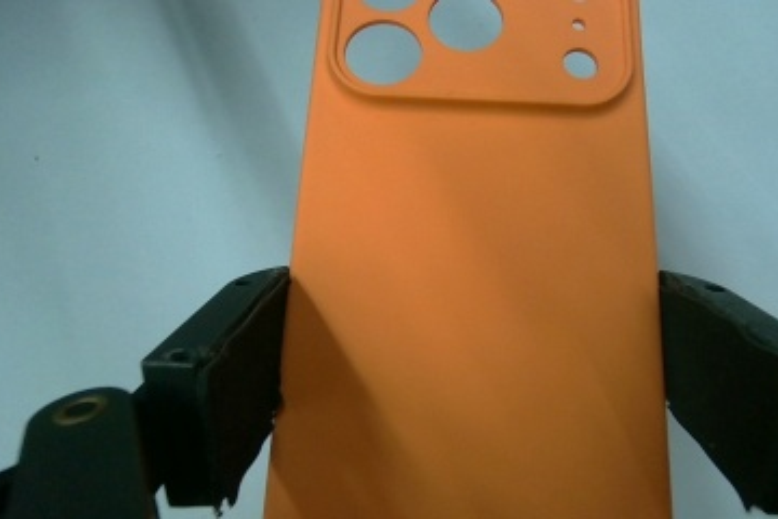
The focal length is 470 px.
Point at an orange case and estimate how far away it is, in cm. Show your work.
Pixel: (476, 394)
Opposite edges: (292, 259), (653, 259)
Size in the image = 653 - 292 = 361 px
True size ≈ 6.5 cm
Distance from the camera = focal length × true size / size in the image = 470 × 6.5 / 361 = 8.5 cm
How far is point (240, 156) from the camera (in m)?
0.195
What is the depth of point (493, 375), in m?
0.080
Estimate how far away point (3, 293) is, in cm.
18.4
